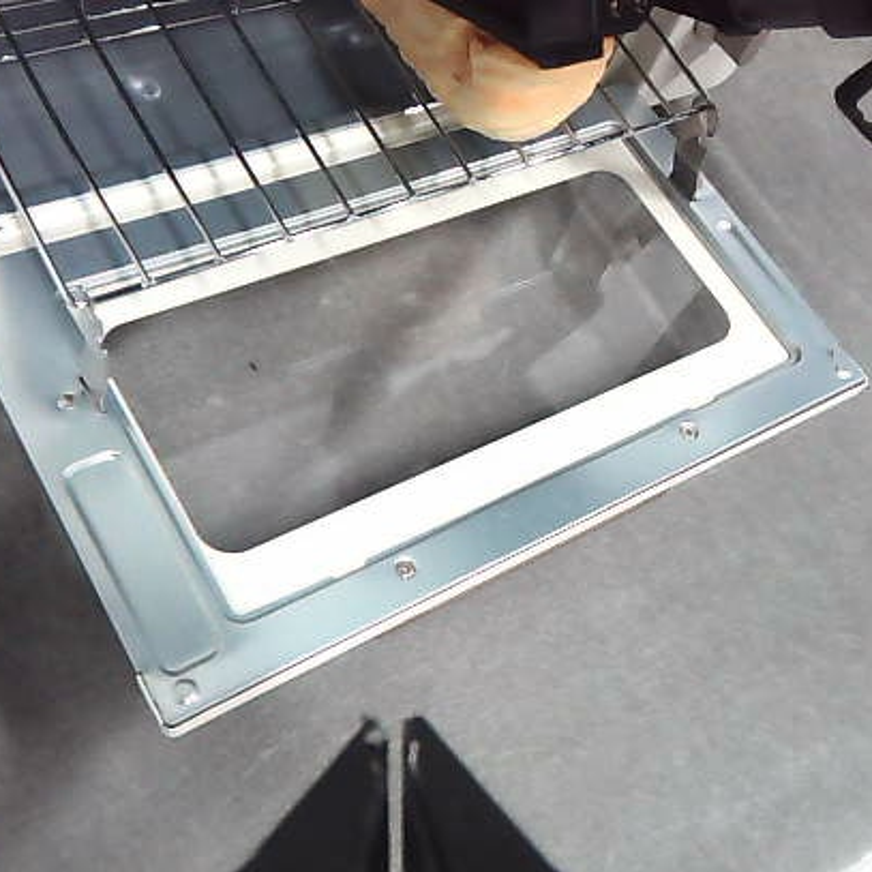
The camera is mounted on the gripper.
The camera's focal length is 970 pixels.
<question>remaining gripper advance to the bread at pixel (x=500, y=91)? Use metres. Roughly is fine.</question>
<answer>0.23 metres.</answer>
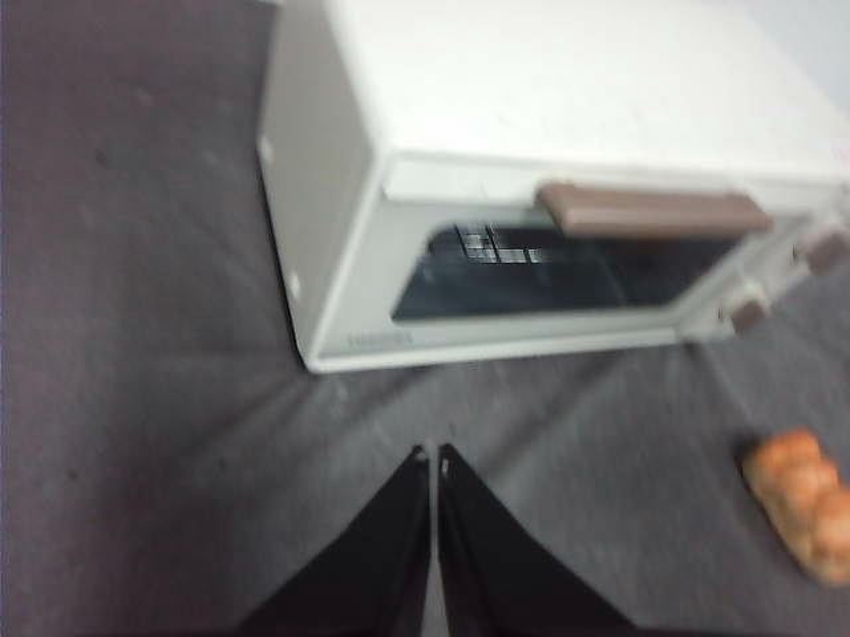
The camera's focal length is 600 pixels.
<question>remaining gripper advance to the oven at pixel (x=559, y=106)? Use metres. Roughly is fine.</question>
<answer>0.19 metres.</answer>
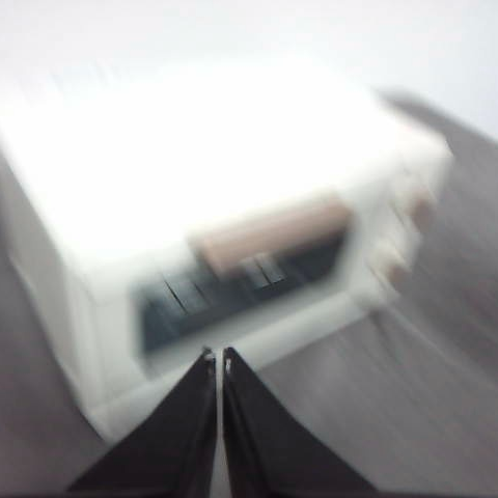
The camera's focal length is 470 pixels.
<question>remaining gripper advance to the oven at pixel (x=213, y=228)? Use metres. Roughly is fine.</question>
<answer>0.19 metres.</answer>
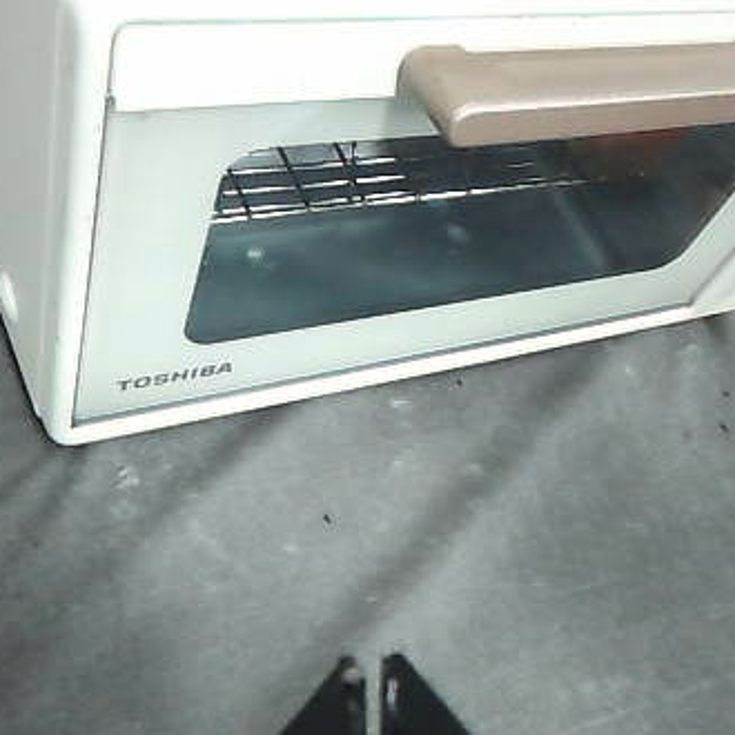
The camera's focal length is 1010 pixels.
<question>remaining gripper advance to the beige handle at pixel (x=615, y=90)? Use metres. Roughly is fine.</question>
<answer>0.17 metres.</answer>
